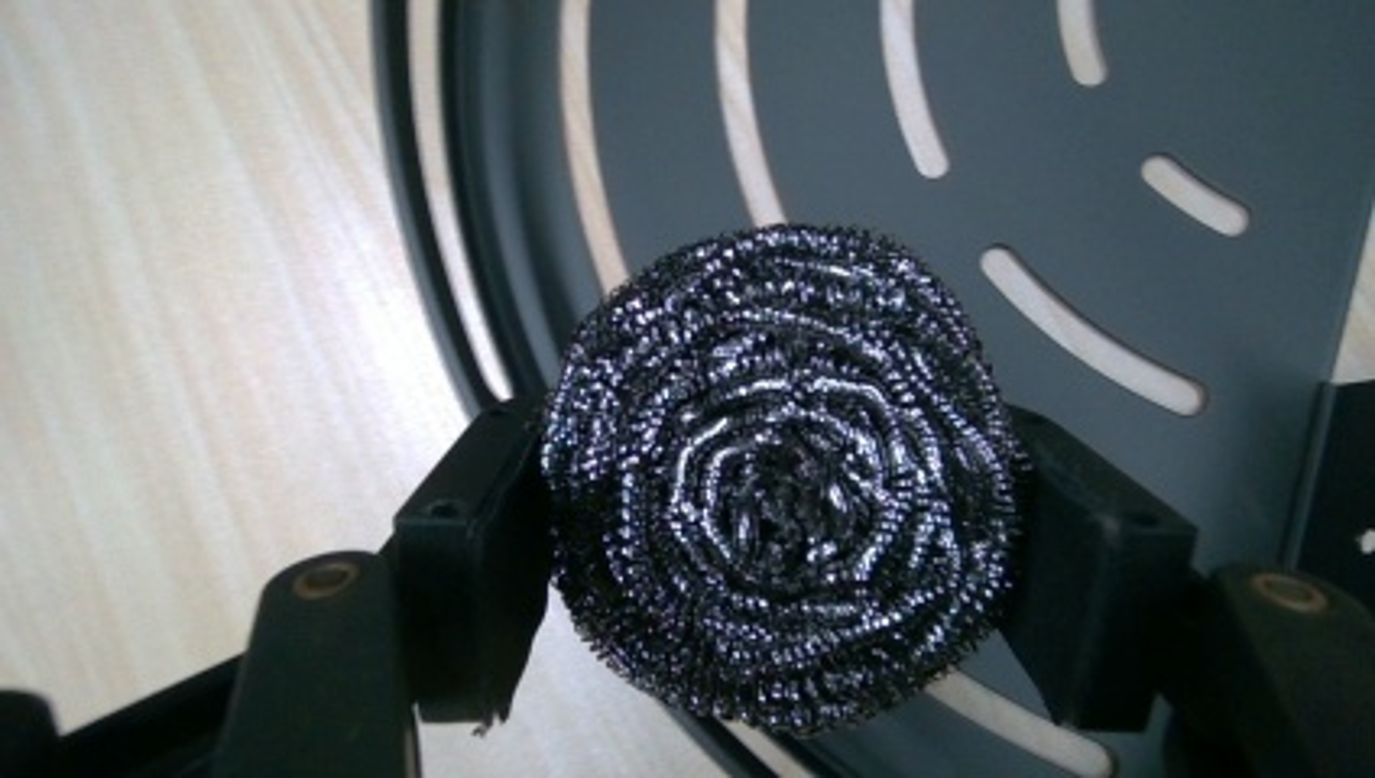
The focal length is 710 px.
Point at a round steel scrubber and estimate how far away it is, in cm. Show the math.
Pixel: (786, 461)
Opposite edges: (687, 248), (864, 718)
Apparent size = √((864 − 687)² + (718 − 248)²) = 502 px
Physical size ≈ 5.0 cm
Distance from the camera = focal length × physical size ÷ apparent size = 710 × 5.0 ÷ 502 = 7.1 cm
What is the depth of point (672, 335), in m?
0.07
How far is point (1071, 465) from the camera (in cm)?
7.5
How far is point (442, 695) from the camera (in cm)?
6.6
